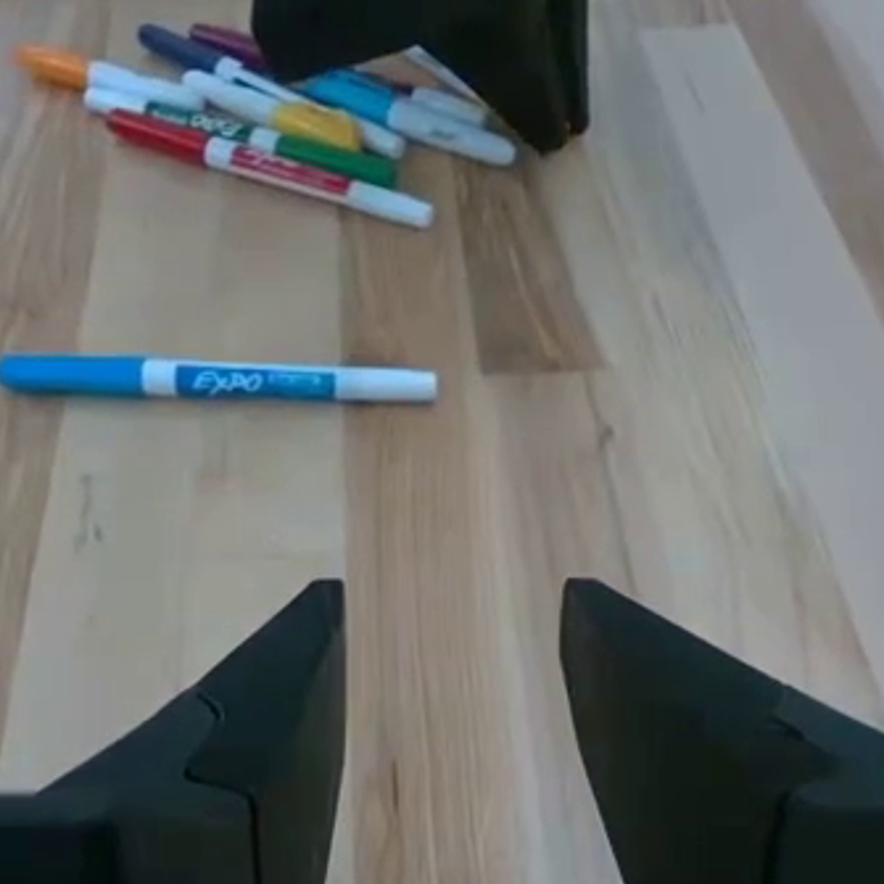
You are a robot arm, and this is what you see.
1. How far sideways must you move the gripper to be aligned with the single blue marker @ (217, 381) in cm?
left: 5.8
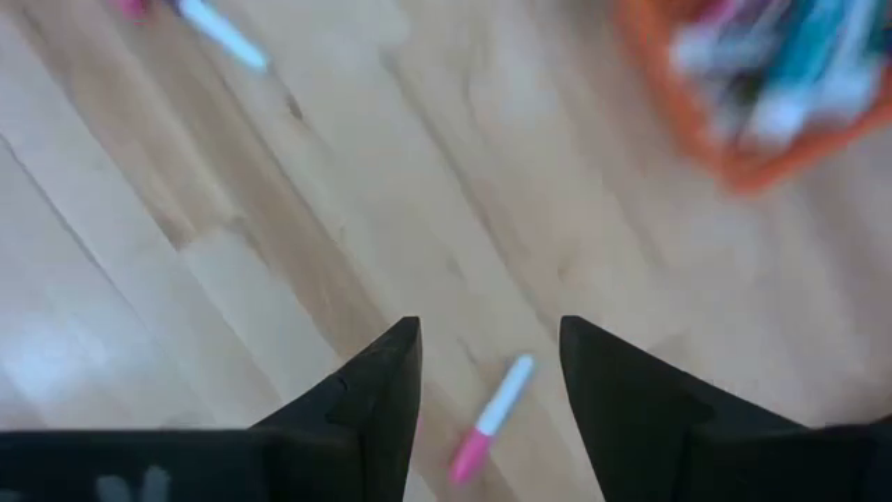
2. How far sideways must you move the gripper to be aligned with the orange bin @ (725, 159) in cm?
right: 10.6
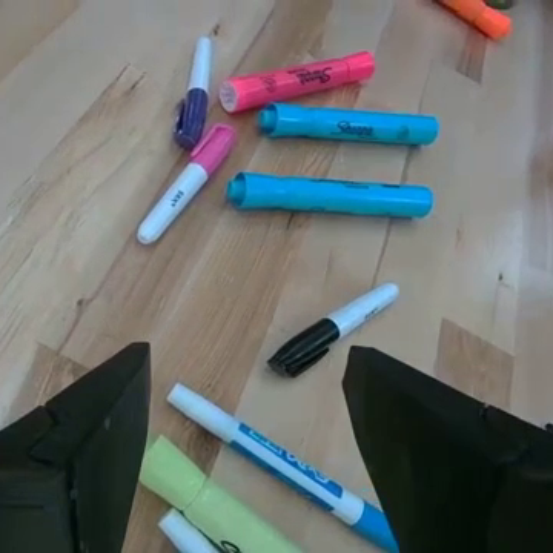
3. How far sideways must you move the gripper to be aligned with the black-capped pen @ (329, 329) in cm?
right: 4.6
